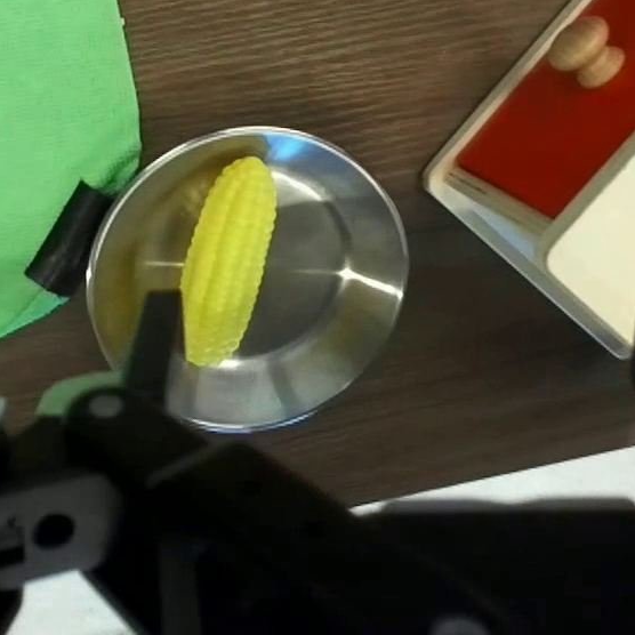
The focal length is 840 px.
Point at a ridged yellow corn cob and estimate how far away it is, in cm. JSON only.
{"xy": [218, 276], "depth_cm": 32.8}
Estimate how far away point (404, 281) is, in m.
0.358
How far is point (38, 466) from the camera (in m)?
0.110
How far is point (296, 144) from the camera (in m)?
0.342
